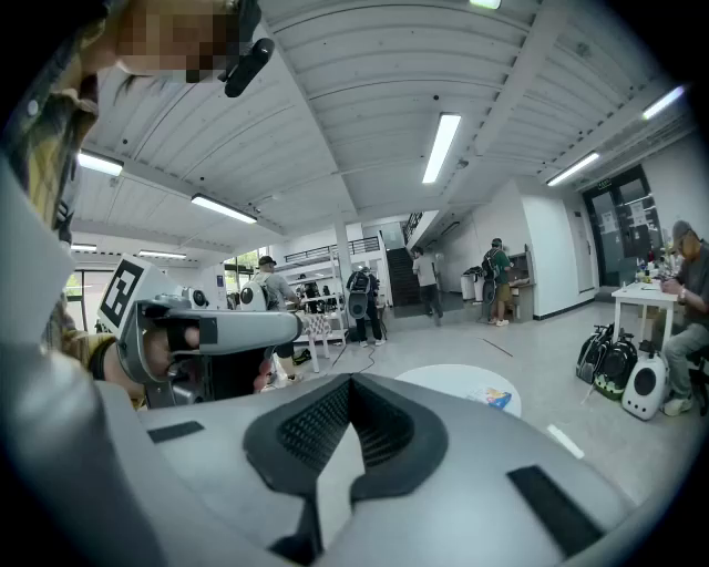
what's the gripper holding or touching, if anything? there's a flat, pale strip between its black ribbed fingertips, but it's hard to tell if that's an object or just the floor showing through.
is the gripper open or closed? mostly closed, with a narrow gap
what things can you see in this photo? there are several people, white tables, shelves, backpacks on the floor, a staircase, ceiling lights and a grey gripper up close.
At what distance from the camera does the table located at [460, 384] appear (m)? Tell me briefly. 0.54 m.
